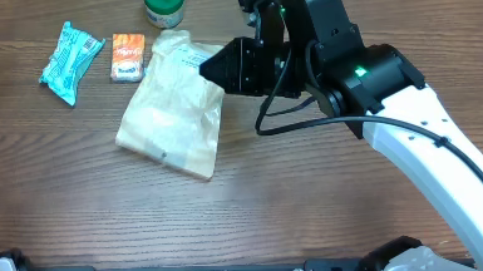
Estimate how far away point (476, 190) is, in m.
0.450
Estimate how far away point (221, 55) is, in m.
0.719
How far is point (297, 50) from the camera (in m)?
0.631
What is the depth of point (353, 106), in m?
0.530
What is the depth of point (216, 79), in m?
0.727
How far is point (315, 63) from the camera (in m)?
0.609
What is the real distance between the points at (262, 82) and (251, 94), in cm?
1.9
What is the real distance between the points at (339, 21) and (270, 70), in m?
0.107
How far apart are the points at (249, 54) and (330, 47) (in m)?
0.111
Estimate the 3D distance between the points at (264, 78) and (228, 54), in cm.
6.4
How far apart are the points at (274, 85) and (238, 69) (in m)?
0.045
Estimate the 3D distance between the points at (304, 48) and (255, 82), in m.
0.074
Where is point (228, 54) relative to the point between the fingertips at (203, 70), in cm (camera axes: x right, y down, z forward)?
2.8, -2.2, -5.1
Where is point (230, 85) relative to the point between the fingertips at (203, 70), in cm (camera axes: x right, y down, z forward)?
2.5, 1.4, -9.2
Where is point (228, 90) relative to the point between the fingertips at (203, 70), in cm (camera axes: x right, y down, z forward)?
2.4, 2.0, -9.1
